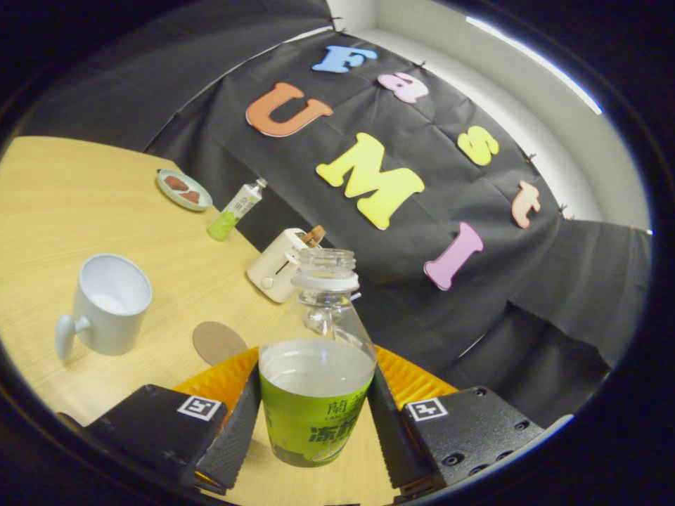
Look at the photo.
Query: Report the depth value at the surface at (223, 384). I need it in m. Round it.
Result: ~0.08 metres
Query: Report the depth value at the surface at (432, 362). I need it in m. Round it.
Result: ~0.81 metres
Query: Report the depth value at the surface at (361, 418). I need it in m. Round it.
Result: ~0.35 metres
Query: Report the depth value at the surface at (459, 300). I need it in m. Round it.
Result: ~0.81 metres
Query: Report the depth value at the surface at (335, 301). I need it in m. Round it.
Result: ~0.11 metres
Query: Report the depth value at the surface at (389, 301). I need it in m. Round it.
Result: ~0.82 metres
